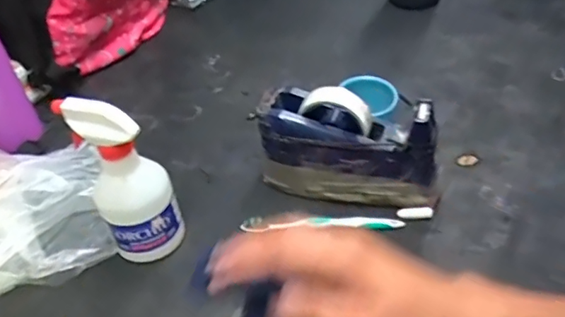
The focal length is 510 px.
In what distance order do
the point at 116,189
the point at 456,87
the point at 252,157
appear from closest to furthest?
the point at 116,189 → the point at 252,157 → the point at 456,87

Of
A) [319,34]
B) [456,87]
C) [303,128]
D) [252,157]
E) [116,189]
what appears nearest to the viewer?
[116,189]

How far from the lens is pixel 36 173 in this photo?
2.065 ft

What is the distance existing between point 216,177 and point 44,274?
0.745 ft

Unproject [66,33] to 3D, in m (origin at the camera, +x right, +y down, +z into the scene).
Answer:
(-0.340, -0.197, 0.808)

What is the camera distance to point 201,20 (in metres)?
1.017

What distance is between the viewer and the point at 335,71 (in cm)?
89.5

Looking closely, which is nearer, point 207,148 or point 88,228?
point 88,228

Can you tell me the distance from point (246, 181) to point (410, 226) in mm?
212

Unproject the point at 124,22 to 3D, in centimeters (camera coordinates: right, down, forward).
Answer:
(-27.3, -23.4, 88.2)

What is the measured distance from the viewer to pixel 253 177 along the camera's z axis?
65.6cm

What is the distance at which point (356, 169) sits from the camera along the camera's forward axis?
22.58 inches

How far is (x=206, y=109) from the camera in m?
0.772

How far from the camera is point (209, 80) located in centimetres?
83.2

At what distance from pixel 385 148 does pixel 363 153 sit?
0.025 meters

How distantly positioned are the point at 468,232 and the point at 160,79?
0.534 metres

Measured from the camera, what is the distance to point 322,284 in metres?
0.280

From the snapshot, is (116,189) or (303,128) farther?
(303,128)

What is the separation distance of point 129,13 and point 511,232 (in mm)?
701

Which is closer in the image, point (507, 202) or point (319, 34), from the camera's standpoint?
point (507, 202)

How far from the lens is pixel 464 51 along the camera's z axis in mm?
813

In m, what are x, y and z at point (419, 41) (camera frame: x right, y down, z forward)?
(0.232, -0.198, 0.865)

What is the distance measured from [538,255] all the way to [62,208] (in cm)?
52.7
